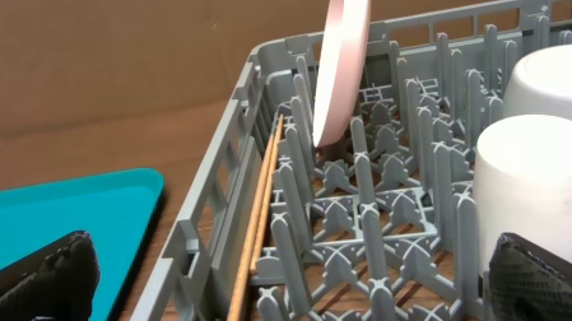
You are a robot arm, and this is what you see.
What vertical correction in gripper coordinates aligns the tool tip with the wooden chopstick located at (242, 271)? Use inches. down 6.2 in
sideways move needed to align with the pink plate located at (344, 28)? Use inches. right 1.5 in
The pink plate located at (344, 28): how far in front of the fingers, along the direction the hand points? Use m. 0.226 m
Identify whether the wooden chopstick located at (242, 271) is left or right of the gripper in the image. left
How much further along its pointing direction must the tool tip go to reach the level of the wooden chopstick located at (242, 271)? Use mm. 143 mm
